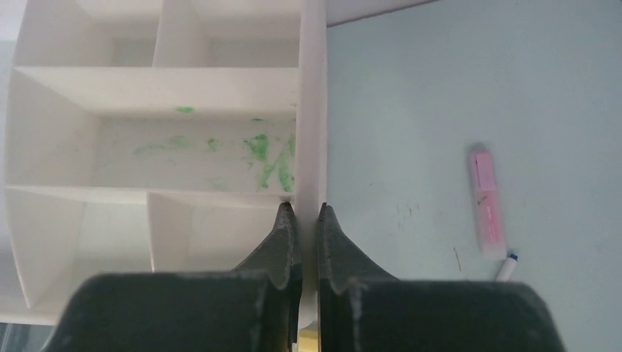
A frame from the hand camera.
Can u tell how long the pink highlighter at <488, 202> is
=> 12.1 cm
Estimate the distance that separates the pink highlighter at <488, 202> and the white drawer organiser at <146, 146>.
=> 32.9 cm
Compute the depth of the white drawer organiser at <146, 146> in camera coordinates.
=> 19.9 cm
